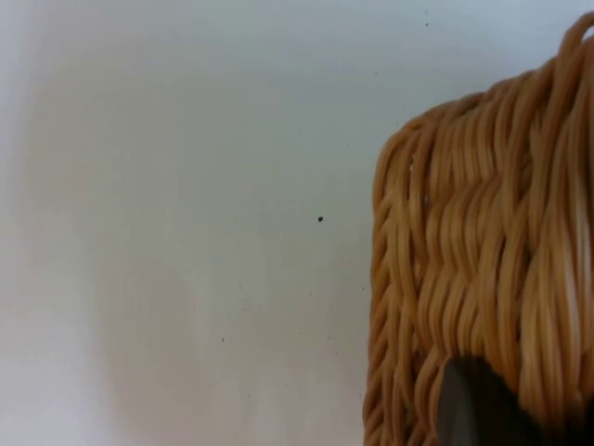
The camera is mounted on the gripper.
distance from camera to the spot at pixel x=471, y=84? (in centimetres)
32.4
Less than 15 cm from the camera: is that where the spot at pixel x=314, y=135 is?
No.
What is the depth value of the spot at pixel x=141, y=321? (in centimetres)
23.1
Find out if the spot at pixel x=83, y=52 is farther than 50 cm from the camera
No.
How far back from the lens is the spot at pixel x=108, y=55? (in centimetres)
23.7
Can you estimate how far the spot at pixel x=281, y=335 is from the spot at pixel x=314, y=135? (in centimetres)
9.6
